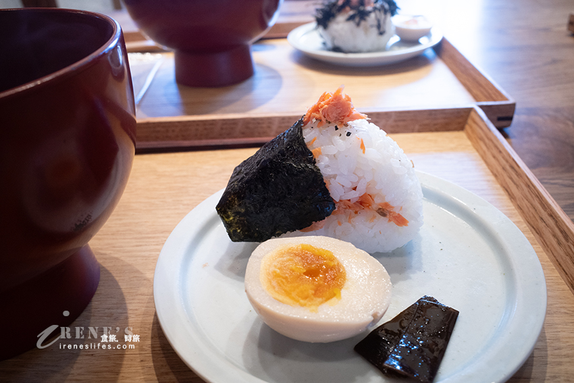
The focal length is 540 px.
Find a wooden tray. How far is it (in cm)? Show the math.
Location: (297, 92)
Opposite edges: (138, 106), (502, 90)
Size in the image = sqrt((502 - 138)^2 + (106 - 90)^2) = 364 px
Real size: about 27.9 cm
Depth = focal length * real size / size in the image = 540 * 27.9 / 364 = 41.4 cm
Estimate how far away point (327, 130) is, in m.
0.254
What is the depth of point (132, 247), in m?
0.271
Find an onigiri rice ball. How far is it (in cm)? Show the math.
Location: (362, 179)
Opposite edges: (324, 95), (394, 248)
Size in the image = sqrt((394 - 324)^2 + (248 - 95)^2) = 168 px
Real size: about 7.8 cm
Depth = focal length * real size / size in the image = 540 * 7.8 / 168 = 25.1 cm
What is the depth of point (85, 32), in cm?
21.9
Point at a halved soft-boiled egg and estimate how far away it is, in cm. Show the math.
Location: (317, 288)
Opposite edges: (245, 276), (389, 299)
Size in the image = sqrt((389 - 245)^2 + (299 - 276)^2) = 146 px
Real size: about 5.7 cm
Depth = focal length * real size / size in the image = 540 * 5.7 / 146 = 21.1 cm
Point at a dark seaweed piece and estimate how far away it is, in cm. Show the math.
Location: (275, 190)
Opposite edges: (228, 234), (312, 155)
Size in the image = sqrt((312 - 228)^2 + (234 - 155)^2) = 115 px
Real size: about 5.3 cm
Depth = focal length * real size / size in the image = 540 * 5.3 / 115 = 24.9 cm
